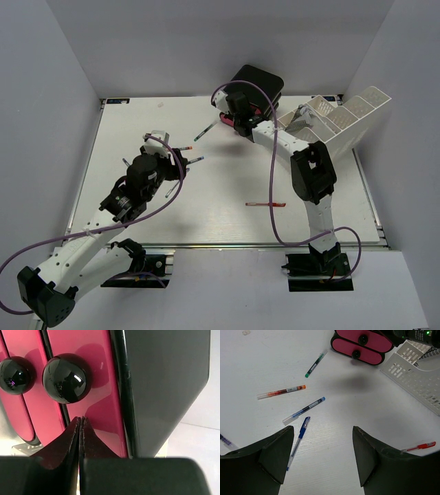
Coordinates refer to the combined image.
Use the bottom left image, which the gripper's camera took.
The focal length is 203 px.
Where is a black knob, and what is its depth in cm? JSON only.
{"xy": [64, 377], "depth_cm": 11.4}
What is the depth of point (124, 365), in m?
0.11
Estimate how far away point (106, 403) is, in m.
0.13
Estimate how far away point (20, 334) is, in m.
0.16
